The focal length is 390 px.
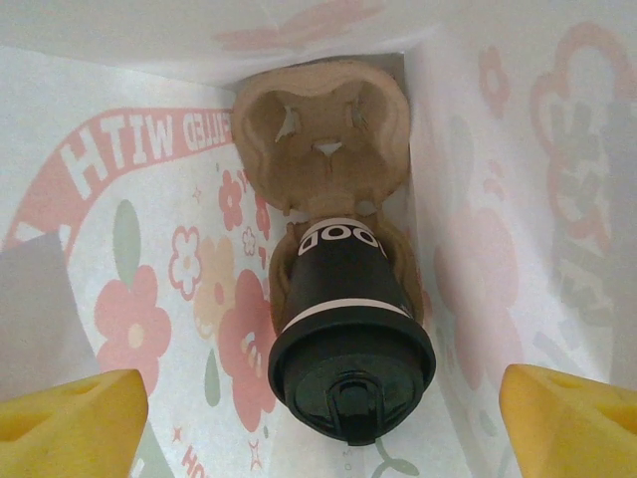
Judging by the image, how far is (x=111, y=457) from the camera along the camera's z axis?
0.080 m

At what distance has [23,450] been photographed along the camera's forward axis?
5.9 centimetres

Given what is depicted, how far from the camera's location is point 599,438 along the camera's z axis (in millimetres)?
63

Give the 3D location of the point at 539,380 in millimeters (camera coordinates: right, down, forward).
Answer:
(46, 29, 80)

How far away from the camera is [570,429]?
0.228 ft

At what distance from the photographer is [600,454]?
6.3 cm

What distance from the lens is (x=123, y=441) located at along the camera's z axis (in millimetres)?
85

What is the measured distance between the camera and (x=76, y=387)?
0.263 feet

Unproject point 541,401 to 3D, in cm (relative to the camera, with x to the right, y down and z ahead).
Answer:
(4.5, 3.3, 7.8)

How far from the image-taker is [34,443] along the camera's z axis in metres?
0.061

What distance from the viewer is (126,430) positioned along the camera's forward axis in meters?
0.086

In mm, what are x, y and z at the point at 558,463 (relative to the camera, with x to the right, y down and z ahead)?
(46, 43, 73)
